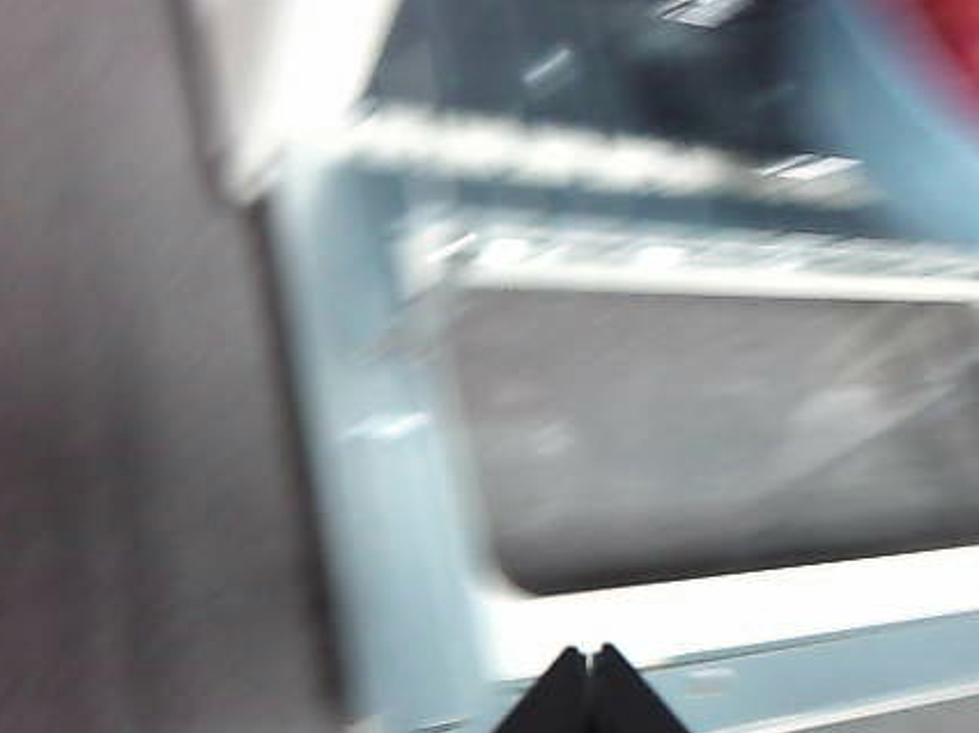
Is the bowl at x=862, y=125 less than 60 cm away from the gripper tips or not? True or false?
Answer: True.
